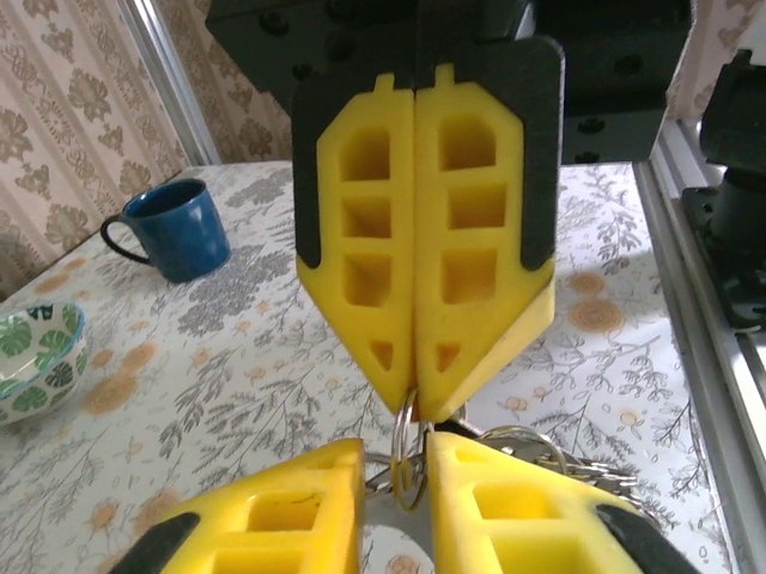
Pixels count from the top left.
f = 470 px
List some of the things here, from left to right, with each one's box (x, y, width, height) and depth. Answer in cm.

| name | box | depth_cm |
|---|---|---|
| white green leaf bowl | [0, 303, 87, 123] | 41.9 |
| blue mug | [101, 179, 129, 104] | 46.8 |

